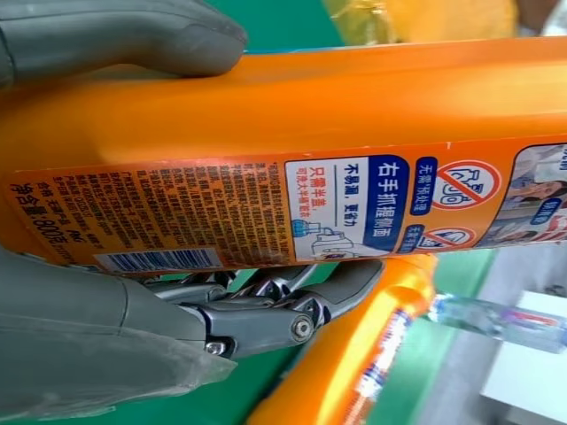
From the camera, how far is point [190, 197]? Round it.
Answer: around 10cm
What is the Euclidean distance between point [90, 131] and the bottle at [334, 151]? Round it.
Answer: around 6cm
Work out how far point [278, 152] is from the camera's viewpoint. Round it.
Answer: around 10cm
